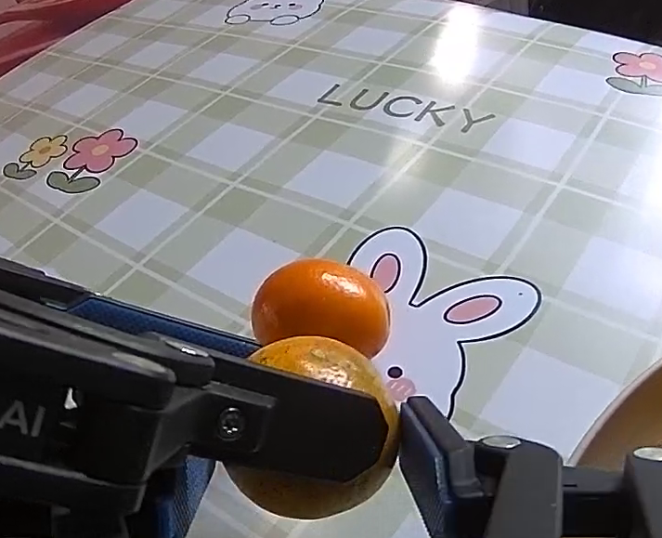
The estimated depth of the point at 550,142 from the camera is 0.297 m.
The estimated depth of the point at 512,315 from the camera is 0.230 m.
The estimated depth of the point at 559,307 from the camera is 0.229 m.
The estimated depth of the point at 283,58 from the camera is 0.395 m.
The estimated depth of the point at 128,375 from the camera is 0.079 m.
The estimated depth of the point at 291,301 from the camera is 0.209 m.
